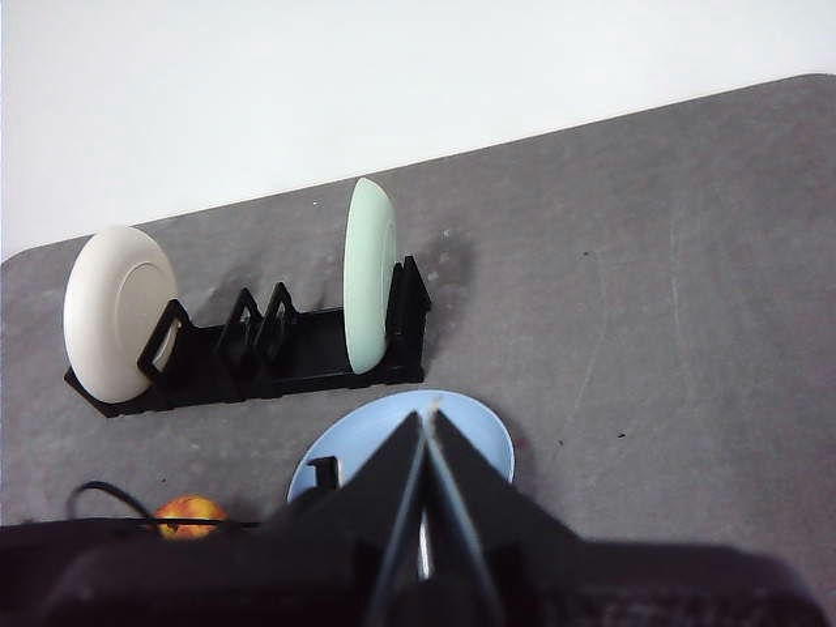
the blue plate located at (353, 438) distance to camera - 57 centimeters.
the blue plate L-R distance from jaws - Left by 7 centimeters.
